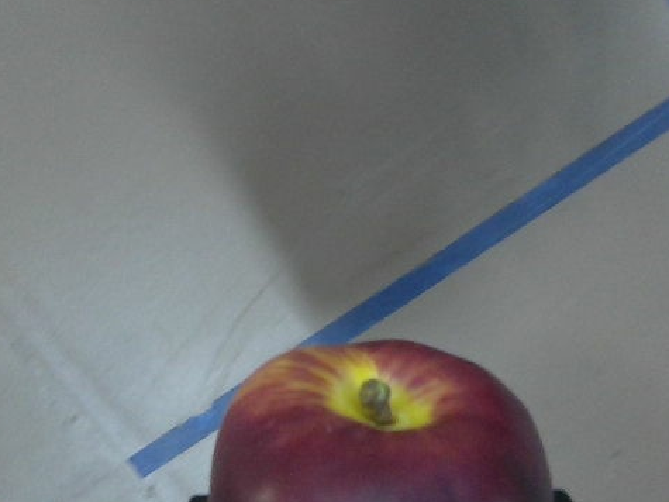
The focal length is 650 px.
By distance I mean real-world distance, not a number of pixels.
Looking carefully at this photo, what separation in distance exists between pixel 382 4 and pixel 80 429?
179 millimetres

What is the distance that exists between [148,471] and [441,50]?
181mm

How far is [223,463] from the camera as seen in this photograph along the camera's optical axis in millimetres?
128

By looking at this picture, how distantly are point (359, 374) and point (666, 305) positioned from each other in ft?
0.518

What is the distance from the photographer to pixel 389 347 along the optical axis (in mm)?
148

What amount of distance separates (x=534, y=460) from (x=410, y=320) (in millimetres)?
109

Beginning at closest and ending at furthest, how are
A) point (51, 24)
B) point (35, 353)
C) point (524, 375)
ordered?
point (51, 24)
point (35, 353)
point (524, 375)

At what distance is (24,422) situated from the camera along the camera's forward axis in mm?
229

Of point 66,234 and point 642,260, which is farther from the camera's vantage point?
point 642,260

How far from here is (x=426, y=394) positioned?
136 mm

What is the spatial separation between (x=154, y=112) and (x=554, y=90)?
0.435 feet

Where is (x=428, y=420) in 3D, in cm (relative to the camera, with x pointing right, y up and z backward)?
(1.9, -3.4, -12.9)

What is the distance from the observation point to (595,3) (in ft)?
0.712

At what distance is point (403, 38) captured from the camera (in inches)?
8.40

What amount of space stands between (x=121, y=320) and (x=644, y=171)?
7.51 inches

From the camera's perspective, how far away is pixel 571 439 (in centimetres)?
25.3

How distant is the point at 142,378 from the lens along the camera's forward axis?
230 millimetres

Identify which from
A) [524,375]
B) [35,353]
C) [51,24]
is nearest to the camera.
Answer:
[51,24]

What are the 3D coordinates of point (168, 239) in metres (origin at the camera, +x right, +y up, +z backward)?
(-0.056, 0.004, -0.220)

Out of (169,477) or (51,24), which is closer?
(51,24)

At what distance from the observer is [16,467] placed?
23.2cm

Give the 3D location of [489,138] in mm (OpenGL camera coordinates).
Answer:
(53, 38, -224)

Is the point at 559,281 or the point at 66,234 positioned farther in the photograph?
the point at 559,281
